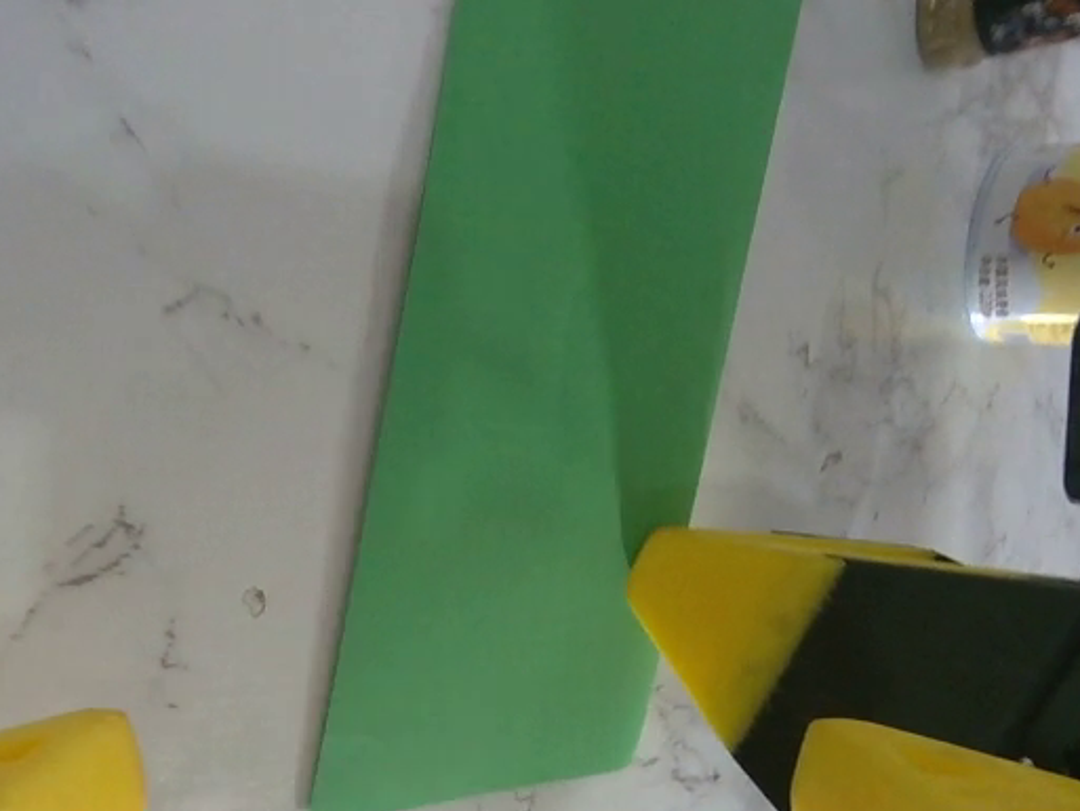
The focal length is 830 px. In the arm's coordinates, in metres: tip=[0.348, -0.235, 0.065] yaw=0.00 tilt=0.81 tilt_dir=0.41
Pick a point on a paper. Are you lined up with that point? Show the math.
Paper: at (601, 146)
Going straight down, the gripper lands at: (244, 632)
Offset right in the image ≈ 0.082 m
Offset up in the image ≈ 0.083 m
Image right, in the arm's axes = (cos(yaw), sin(yaw)) = (cos(0.00), sin(0.00)) = (1.000, 0.000)
Image up, in the arm's axes = (-sin(yaw), cos(yaw)) = (0.000, 1.000)
Move = offset right × image right + offset up × image up = 0.082 × (1.000, 0.000) + 0.083 × (0.000, 1.000) = (0.082, 0.083) m
Target = tip + move = (0.348, -0.235) + (0.082, 0.083) = (0.430, -0.152) m
Length of the move = √(0.082² + 0.083²) = 0.117 m
Lined up (within 0.02 m)? 0.117 ≥ 0.02, so no
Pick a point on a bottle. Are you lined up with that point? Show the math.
Bottle: at (961, 32)
Going straight down, the gripper lands at: (244, 632)
Offset right in the image ≈ 0.229 m
Offset up in the image ≈ 0.132 m
Image right, in the arm's axes = (cos(yaw), sin(yaw)) = (cos(0.00), sin(0.00)) = (1.000, 0.000)
Image up, in the arm's axes = (-sin(yaw), cos(yaw)) = (0.000, 1.000)
Move = offset right × image right + offset up × image up = 0.229 × (1.000, 0.000) + 0.132 × (0.000, 1.000) = (0.229, 0.132) m
Target = tip + move = (0.348, -0.235) + (0.229, 0.132) = (0.577, -0.103) m
Length of the move = √(0.229² + 0.132²) = 0.264 m
Lined up (within 0.02 m)? 0.264 ≥ 0.02, so no
